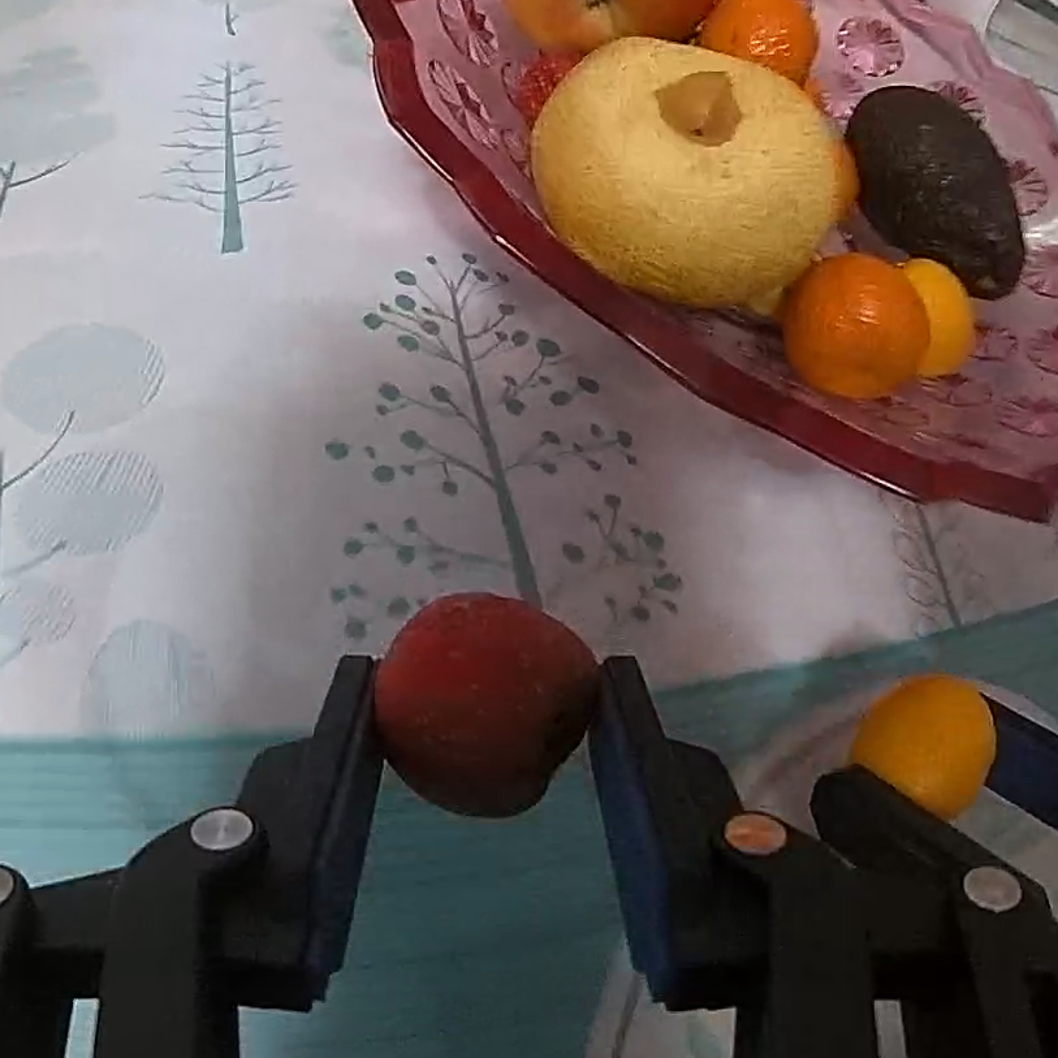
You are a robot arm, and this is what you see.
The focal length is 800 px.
Would the dark avocado at (937, 194) take up more of the picture if it were relocated to the red fruit at (489, 692)'s position? yes
Which side edge of the image is the dark avocado at (937, 194) not nearer to than the red fruit at (489, 692), left or right? left
In a depth image where larger numbers mean farther from the camera, which would have the smaller value, the dark avocado at (937, 194) or the red fruit at (489, 692)? the red fruit
Relative to the dark avocado at (937, 194), is the camera's pointing error a leftward one? yes
